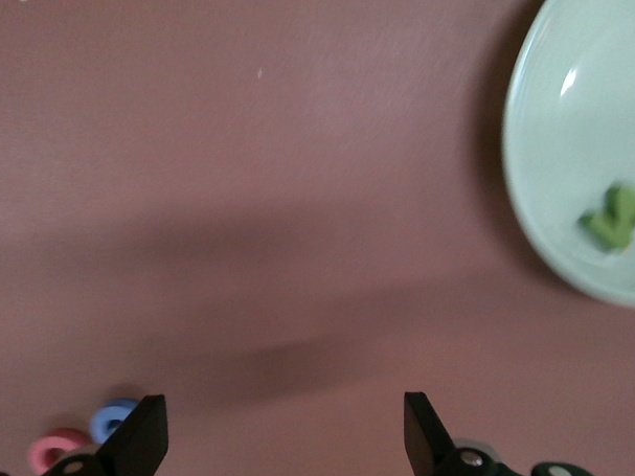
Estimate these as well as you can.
Lateral offset, tool tip to the plate at (573, 135)? No need to be exact.
The lateral move that lines the hand up with the plate at (573, 135) is 15 cm to the right.
How far up or down in the gripper frame must the TCP shift to be aligned with the plate at (573, 135)? No need to be exact.
Viewed through the wrist-mounted camera, the plate at (573, 135) is displaced vertically from the gripper's boresight by 12 cm up.
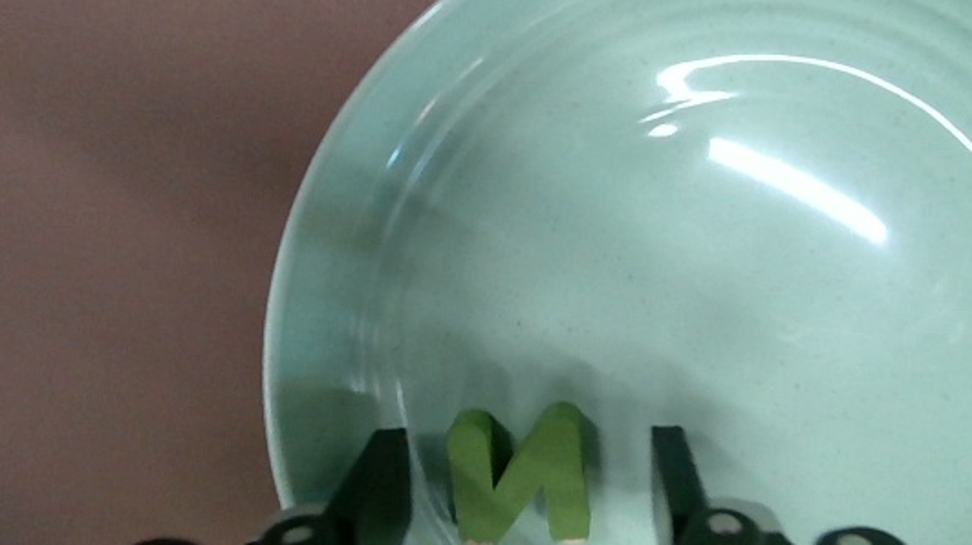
Lateral offset, tool tip to the plate at (767, 163)? No need to be exact.
The lateral move that lines the hand up with the plate at (767, 163) is 5 cm to the right.
How far up or down in the gripper frame must the TCP shift to be aligned with the plate at (767, 163)? No need to be exact.
Viewed through the wrist-mounted camera, the plate at (767, 163) is displaced vertically from the gripper's boresight by 7 cm up.
